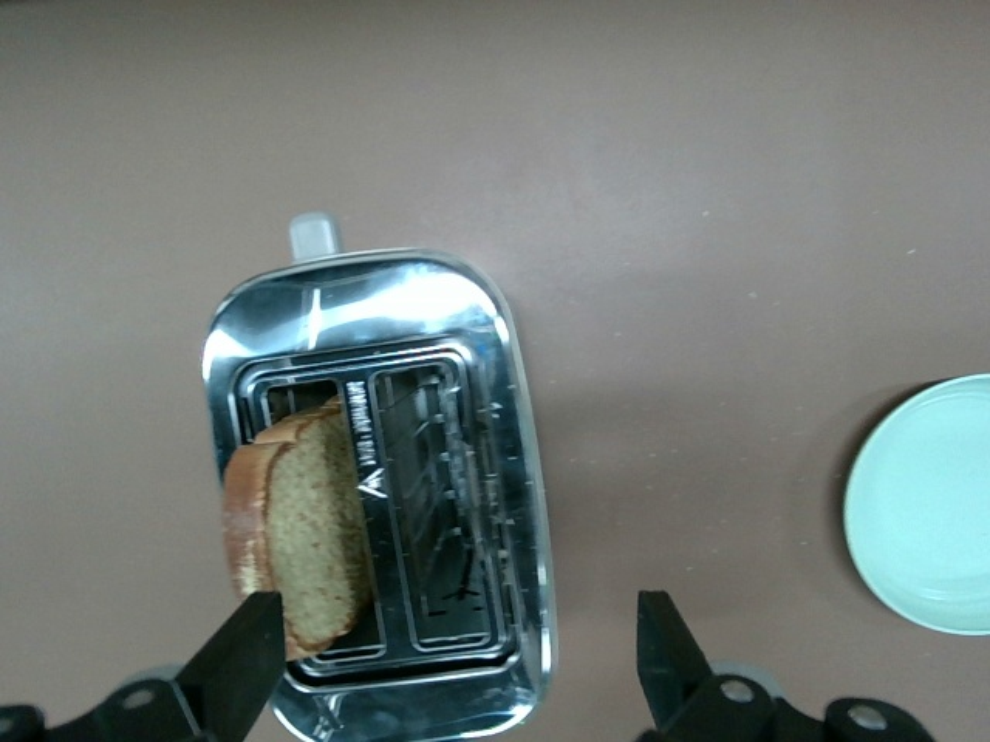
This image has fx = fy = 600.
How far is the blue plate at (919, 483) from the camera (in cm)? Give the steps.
Real span ≈ 17.5 cm
Edges: (917, 394), (917, 622)
Span in the image = 622 − 394 = 228 px
Depth = focal length × real span ÷ span in the image = 600 × 17.5 ÷ 228 = 46.1 cm
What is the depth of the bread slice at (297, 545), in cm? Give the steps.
Real span ≈ 10.4 cm
Edges: (274, 425), (319, 651)
Span in the image = √((319 − 274)² + (651 − 425)²) = 230 px
Depth = focal length × real span ÷ span in the image = 600 × 10.4 ÷ 230 = 27.1 cm
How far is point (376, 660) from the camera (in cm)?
29.7
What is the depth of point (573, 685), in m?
0.485
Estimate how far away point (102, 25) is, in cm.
44.3
